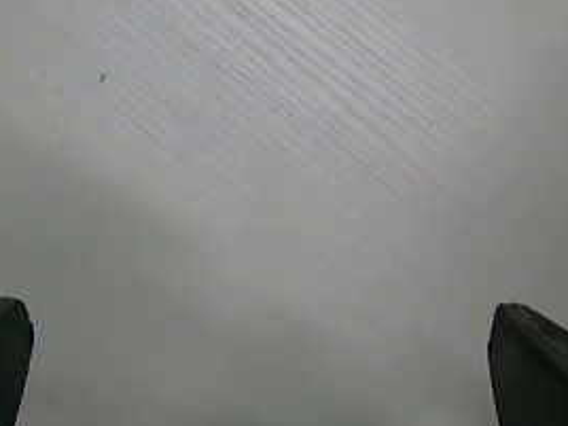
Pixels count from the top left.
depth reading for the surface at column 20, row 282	13 inches.
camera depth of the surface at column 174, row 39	13 inches.
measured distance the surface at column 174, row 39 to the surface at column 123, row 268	4 inches.
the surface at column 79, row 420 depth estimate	13 inches.
